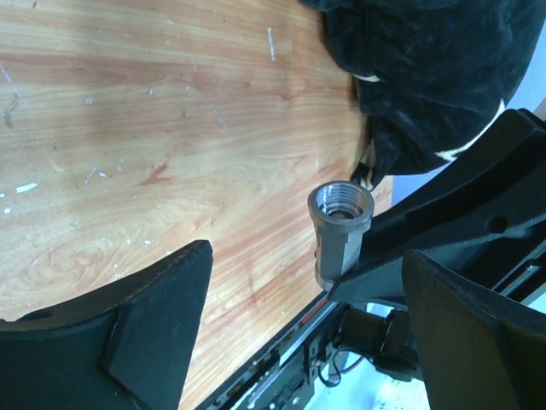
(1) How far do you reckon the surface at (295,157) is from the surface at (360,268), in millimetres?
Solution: Around 228 mm
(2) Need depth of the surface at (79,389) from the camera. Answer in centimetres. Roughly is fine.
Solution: Around 7 cm
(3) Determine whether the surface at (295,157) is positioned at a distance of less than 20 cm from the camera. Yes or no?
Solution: No
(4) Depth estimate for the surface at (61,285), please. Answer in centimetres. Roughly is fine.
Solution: Around 21 cm
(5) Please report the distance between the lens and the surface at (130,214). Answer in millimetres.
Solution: Around 236 mm
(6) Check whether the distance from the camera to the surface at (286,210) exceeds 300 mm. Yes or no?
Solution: Yes
